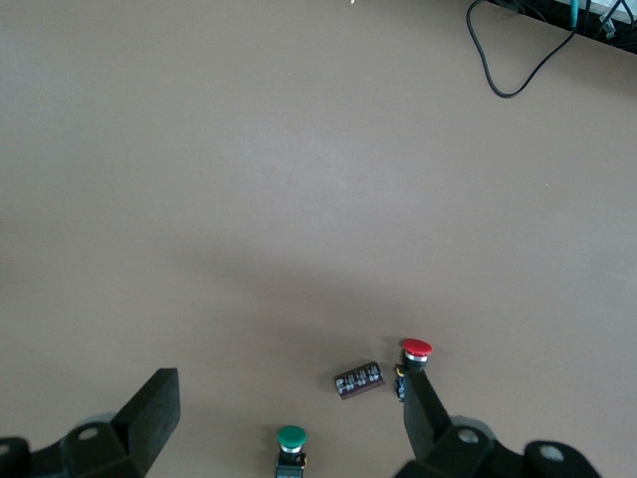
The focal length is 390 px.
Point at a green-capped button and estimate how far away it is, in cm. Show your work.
Pixel: (293, 437)
Edges: (278, 437), (306, 437)
Apparent size = 306 - 278 = 28 px
Actual size ≈ 3.7 cm
Depth = focal length × actual size / apparent size = 390 × 3.7 / 28 = 51.5 cm
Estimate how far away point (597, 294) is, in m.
0.53
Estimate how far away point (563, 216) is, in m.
0.52
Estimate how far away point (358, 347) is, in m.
0.53
